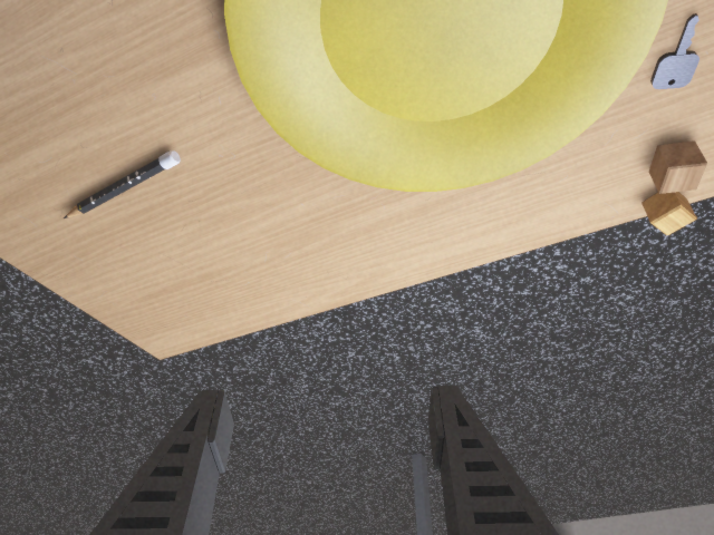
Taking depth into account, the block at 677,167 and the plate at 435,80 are 0.17 m apart.
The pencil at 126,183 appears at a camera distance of 0.40 m.
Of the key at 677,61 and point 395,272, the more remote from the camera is point 395,272.
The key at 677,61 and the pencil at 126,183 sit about 0.36 m from each other.
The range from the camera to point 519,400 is 2.62 m.
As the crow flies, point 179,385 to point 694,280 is 2.02 m.
